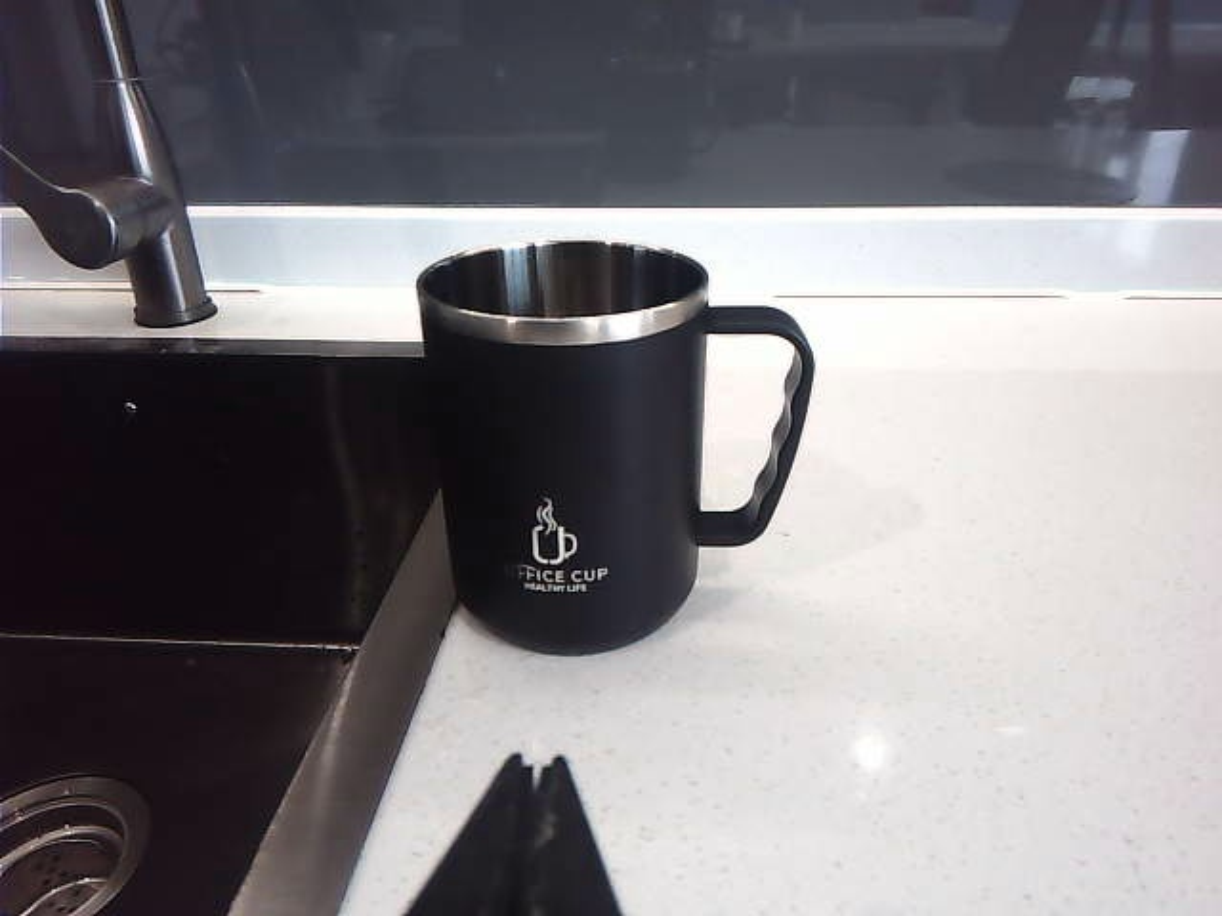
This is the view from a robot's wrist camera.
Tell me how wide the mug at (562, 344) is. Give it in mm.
111 mm

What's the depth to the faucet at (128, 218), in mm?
493 mm

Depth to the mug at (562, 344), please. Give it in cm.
22.7 cm

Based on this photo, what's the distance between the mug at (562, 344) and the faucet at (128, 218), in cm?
38.8 cm

